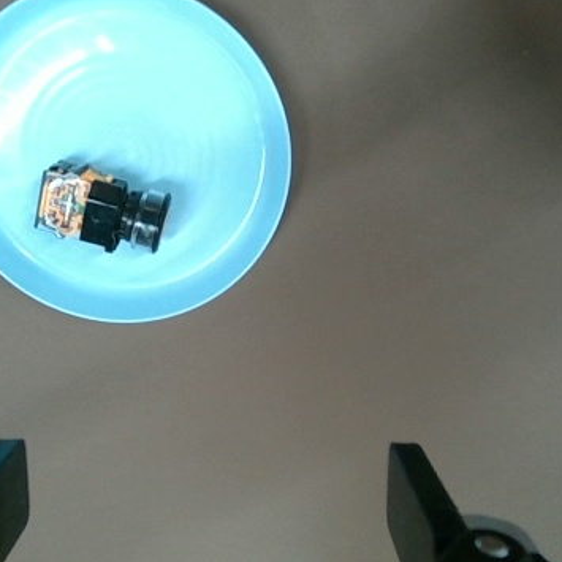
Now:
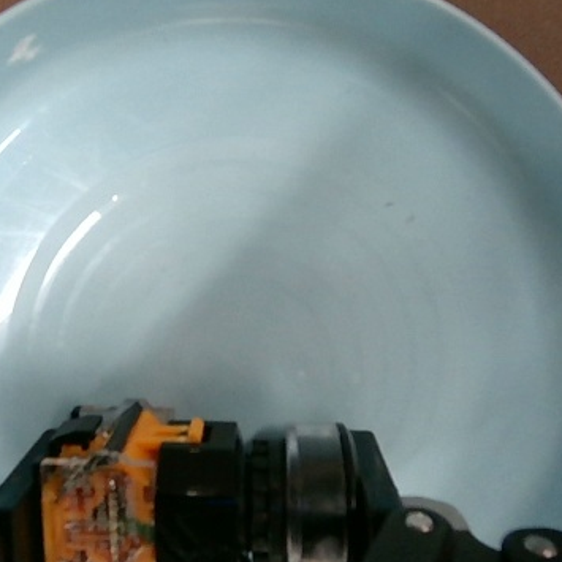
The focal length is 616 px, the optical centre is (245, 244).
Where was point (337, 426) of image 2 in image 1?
[156, 188]
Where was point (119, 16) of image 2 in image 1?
out of view
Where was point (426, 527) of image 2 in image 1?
on the gripper
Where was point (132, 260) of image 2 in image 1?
[88, 96]
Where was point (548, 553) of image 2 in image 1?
on the gripper
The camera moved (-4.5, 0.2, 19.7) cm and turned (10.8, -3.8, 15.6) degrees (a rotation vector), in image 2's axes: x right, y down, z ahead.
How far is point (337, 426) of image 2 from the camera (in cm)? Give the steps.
In image 1: (156, 188)
Lens distortion: small
With the camera's turn undone = (156, 188) rotated by (-10.8, 3.8, -15.6) degrees = (201, 323)
Parallax in x = 201 - 337 = -136 px
Pixels from centre = 201 - 245 = -44 px
Depth = (focal length * move right - pixels from centre * move ahead) / parallax = (616 * (-4.5) - (-44) * 19.7) / (-136) = (-2772 - (-866.8)) / (-136) = -1905.2 / (-136) = 14.0 cm
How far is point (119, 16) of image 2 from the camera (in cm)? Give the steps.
In image 1: out of view, so can't triangulate
Depth by eye ~ 13.1 cm
